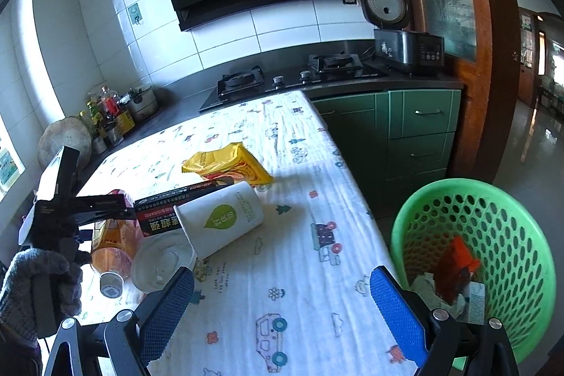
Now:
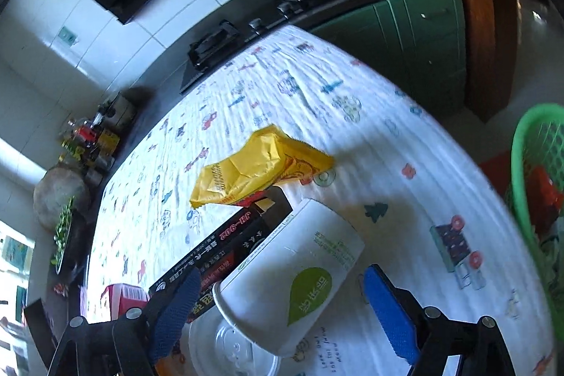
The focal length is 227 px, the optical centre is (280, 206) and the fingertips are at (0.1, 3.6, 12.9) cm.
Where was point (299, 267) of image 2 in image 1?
[222, 202]
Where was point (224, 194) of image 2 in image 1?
[202, 168]
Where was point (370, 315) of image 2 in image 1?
[255, 261]
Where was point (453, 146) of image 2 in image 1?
[351, 187]
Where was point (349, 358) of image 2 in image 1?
[233, 285]
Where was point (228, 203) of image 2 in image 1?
[202, 174]
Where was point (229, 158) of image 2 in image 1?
[213, 151]
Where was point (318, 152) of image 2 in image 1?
[265, 171]
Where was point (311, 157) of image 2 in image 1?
[256, 168]
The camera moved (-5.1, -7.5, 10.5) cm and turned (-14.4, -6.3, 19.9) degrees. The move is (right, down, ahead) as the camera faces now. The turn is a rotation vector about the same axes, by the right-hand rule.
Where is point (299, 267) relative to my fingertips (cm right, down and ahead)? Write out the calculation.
Match in image 1: (222, 202)
Lens distortion: small
With the camera's turn undone = (222, 202) rotated by (14.4, 6.3, -19.9) degrees = (239, 161)
Parallax in y = 161 − 267 = -106 px
Pixels from centre = 161 − 206 = -45 px
Depth = (focal length × move down − pixels from centre × move ahead) ÷ parallax = (227 × (-7.5) − (-45) × 10.5) ÷ (-106) = (-1702.5 − (-472.5)) ÷ (-106) = -1230 ÷ (-106) = 11.6 cm
Right of the camera = (x − centre x) × depth ÷ focal length = (299 − 280) × 11.6 ÷ 227 = 1.0 cm
Down from the camera = (y − centre y) × depth ÷ focal length = (267 − 206) × 11.6 ÷ 227 = 3.1 cm
From the fingertips = (right, down, depth) − fingertips = (1.0, 3.1, 11.6) − (0.1, 3.6, 12.9) = (0.9, -0.5, -1.3) cm
If I closed now, would that point be between the fingertips? yes
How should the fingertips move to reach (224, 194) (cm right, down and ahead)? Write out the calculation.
Match in image 1: (202, 168)
Lens distortion: small
With the camera's turn undone = (202, 168) rotated by (14.4, 6.3, -19.9) degrees = (206, 135)
Parallax in y = 135 − 194 = -59 px
Pixels from centre = 135 − 206 = -71 px
Depth = (focal length × move down − pixels from centre × move ahead) ÷ parallax = (227 × (-7.5) − (-71) × 10.5) ÷ (-59) = (-1702.5 − (-745.5)) ÷ (-59) = -957 ÷ (-59) = 16.2 cm
Right of the camera = (x − centre x) × depth ÷ focal length = (224 − 280) × 16.2 ÷ 227 = -4.0 cm
Down from the camera = (y − centre y) × depth ÷ focal length = (194 − 206) × 16.2 ÷ 227 = -0.9 cm
From the fingertips = (right, down, depth) − fingertips = (-4.0, -0.9, 16.2) − (0.1, 3.6, 12.9) = (-4.1, -4.5, 3.3) cm
If I closed now, would that point be between the fingertips? no
